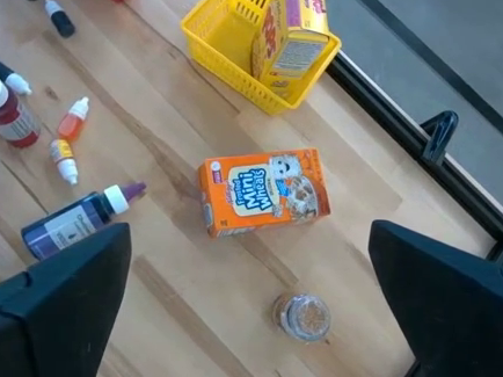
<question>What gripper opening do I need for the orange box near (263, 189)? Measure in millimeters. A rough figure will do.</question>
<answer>73</answer>
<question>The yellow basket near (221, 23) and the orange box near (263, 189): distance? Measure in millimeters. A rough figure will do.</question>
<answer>225</answer>
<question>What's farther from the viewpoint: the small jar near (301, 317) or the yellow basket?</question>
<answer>yellow basket</answer>
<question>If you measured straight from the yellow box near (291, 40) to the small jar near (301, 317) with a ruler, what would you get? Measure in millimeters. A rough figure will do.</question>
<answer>248</answer>
